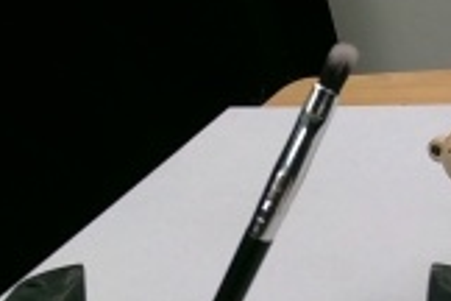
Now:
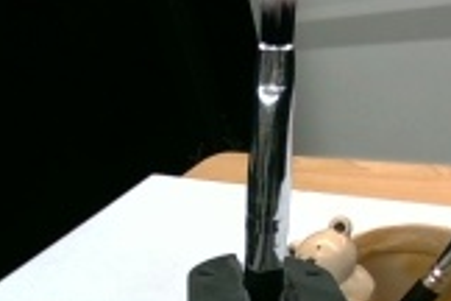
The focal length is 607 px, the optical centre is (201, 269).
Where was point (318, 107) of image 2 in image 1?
[387, 33]
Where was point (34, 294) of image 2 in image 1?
[120, 240]
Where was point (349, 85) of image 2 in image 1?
[420, 4]
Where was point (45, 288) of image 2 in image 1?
[131, 233]
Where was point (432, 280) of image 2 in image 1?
out of view
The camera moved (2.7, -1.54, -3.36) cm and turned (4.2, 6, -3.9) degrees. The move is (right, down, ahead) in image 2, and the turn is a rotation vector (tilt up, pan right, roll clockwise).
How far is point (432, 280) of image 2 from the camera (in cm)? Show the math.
Same point in image 1: out of view, so can't triangulate
Depth by eye ≈ 27.2 cm
